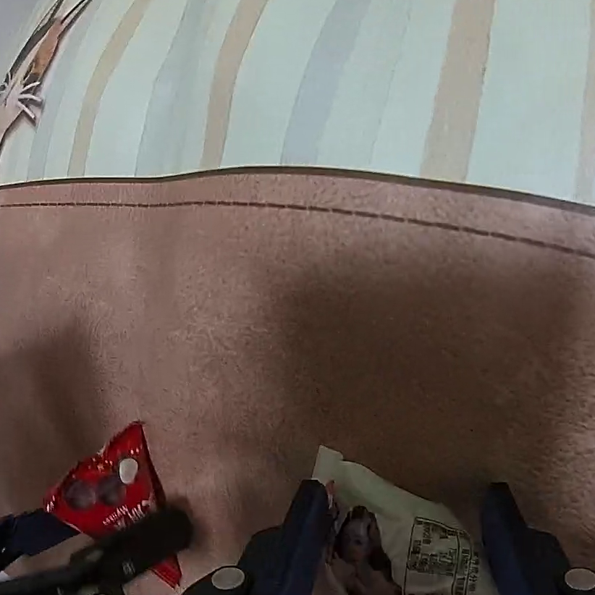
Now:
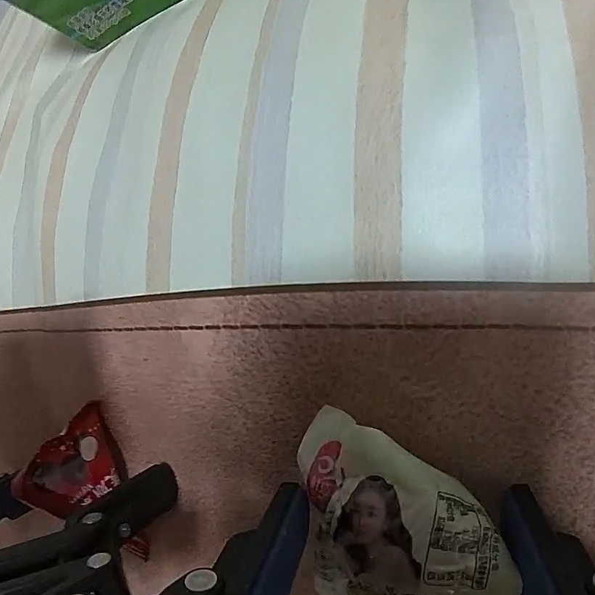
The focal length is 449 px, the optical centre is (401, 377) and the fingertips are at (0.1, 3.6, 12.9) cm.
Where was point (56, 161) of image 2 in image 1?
[246, 6]
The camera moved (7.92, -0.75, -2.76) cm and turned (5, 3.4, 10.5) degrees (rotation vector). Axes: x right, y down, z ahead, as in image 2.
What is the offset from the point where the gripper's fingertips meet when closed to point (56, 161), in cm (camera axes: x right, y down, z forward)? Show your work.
Match in image 1: (246, 6)
Lens distortion: too large to triangulate
Depth ≈ 14.8 cm
Right of the camera ≈ -16.7 cm
Down from the camera ≈ -10.4 cm
Offset = (right, down, depth) − fingertips = (-16.7, -10.4, 14.8) − (0.1, 3.6, 12.9) = (-16.8, -14.0, 1.9) cm
Is that point where the fingertips would close? no
